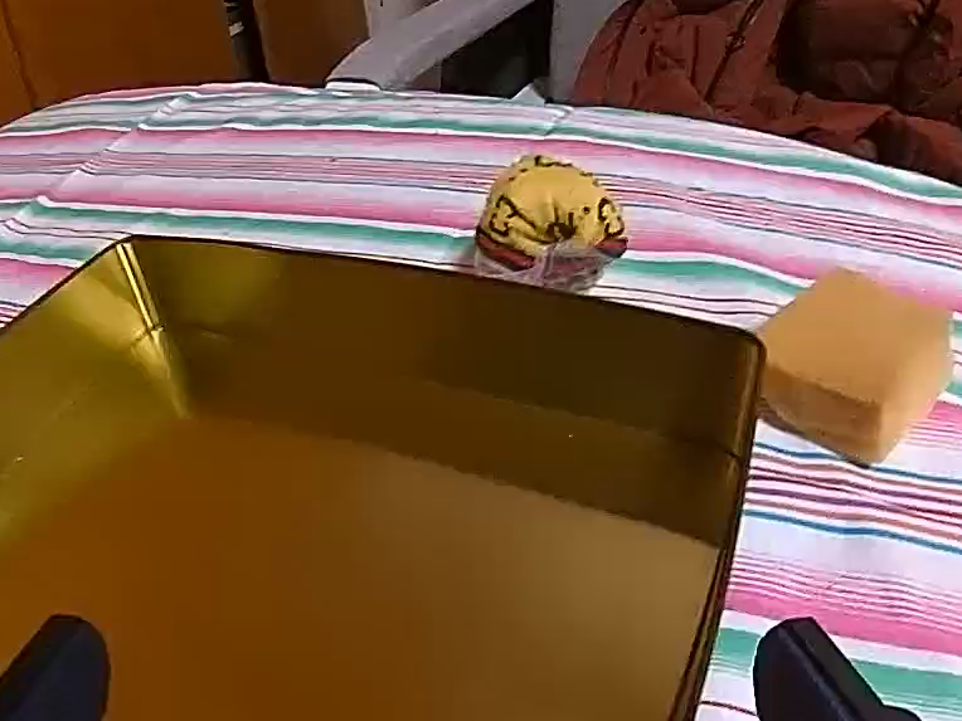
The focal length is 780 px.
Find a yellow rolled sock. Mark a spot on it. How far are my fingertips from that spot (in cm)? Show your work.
Where the fingertips would meet: at (434, 609), depth ≈ 12.9 cm
Yellow rolled sock: at (553, 238), depth ≈ 28.1 cm
Ahead = object depth − fingertip depth = 28.1 − 12.9 = 15.2 cm
Right of the fingertips ≈ 4.5 cm
Down from the fingertips ≈ -9.5 cm
Total distance = √(ahead² + right² + down²) = √(15.2² + 4.5² + (-9.5)²) = 18.5 cm
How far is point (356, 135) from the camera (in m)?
0.48
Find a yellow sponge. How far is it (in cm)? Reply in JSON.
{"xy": [855, 364], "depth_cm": 22.7}
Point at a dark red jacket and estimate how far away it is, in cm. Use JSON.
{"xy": [874, 18], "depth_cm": 63.1}
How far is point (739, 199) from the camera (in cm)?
37.1
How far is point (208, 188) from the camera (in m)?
0.46
